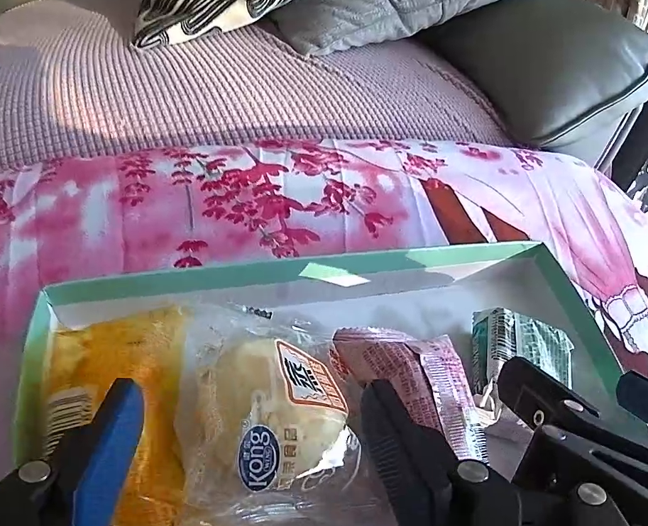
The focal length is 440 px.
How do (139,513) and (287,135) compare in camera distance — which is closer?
(139,513)

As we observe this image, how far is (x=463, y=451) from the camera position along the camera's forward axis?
148 millimetres

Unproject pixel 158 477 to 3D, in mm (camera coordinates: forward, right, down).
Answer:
(113, -48, 65)

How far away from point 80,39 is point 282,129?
26.2 cm

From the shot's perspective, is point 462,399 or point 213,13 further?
point 213,13

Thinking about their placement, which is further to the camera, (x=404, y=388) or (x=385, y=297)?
(x=385, y=297)

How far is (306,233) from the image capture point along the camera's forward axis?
0.26m

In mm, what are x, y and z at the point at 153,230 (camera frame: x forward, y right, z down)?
(237, -97, -20)

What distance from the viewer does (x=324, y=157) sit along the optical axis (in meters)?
0.31

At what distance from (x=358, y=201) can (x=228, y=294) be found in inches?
4.83

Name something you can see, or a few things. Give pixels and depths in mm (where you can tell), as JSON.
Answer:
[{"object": "orange packet", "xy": [152, 427]}, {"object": "green packet", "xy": [522, 347]}, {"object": "clear-wrapped pale cake", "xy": [272, 412]}, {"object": "pink packet", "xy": [407, 376], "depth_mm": 163}]

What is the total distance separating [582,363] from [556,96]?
0.34 m

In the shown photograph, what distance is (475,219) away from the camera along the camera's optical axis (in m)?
0.31

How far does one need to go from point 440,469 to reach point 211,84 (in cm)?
36.5

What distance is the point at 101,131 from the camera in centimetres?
31.3

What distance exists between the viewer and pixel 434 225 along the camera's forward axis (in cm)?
29.2

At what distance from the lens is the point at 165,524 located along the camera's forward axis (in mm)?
109

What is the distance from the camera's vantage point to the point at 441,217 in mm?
299
